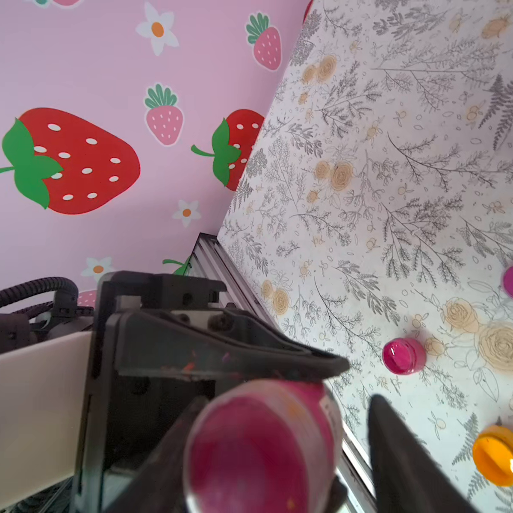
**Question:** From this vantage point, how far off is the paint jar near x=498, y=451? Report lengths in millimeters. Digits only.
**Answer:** 224

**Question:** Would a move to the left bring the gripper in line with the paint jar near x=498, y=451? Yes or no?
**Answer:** No

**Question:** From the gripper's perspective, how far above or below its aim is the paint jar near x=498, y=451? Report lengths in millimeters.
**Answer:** 142 down

